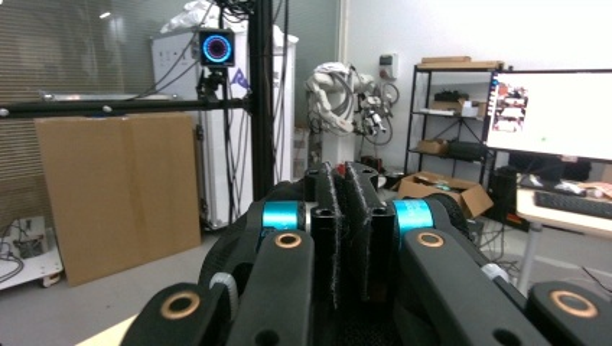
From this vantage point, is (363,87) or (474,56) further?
(363,87)

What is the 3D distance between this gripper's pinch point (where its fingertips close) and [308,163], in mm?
3033

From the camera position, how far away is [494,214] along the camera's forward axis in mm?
2604

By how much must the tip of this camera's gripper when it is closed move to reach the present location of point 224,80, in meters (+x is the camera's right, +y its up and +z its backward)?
(-0.331, 0.373, -1.124)

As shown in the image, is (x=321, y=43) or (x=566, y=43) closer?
(x=566, y=43)

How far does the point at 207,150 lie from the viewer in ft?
6.49

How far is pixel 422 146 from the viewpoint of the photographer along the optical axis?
10.126 feet

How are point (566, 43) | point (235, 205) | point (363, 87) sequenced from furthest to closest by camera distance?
point (363, 87), point (566, 43), point (235, 205)

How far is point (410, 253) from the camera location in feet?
0.21

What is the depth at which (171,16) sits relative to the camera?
7.970 feet

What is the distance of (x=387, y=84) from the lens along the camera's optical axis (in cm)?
331.8

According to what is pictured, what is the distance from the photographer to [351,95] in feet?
9.97

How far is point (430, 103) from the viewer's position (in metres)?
3.15

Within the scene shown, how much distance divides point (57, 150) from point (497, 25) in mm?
3220

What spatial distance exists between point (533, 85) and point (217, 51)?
132.6cm

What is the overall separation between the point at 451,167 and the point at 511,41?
1.20m

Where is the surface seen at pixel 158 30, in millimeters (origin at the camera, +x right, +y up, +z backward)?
(-1137, 1090, -2394)

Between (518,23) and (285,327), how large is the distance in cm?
323.5

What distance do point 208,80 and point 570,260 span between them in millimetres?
1829

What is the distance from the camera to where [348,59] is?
12.212 ft

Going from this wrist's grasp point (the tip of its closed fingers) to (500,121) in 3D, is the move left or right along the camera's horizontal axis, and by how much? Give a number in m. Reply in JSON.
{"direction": "right", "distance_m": 0.894}

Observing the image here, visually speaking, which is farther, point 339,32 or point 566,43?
point 339,32

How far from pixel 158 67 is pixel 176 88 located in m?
0.33

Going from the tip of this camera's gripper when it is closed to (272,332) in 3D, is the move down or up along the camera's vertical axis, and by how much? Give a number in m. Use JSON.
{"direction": "down", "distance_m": 0.017}

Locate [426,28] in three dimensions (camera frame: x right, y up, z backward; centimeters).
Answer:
(117.1, 141.0, -303.8)

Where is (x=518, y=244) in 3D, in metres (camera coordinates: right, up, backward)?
(1.546, -0.522, -2.265)

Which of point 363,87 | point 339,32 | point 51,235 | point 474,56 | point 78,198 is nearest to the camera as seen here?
point 78,198
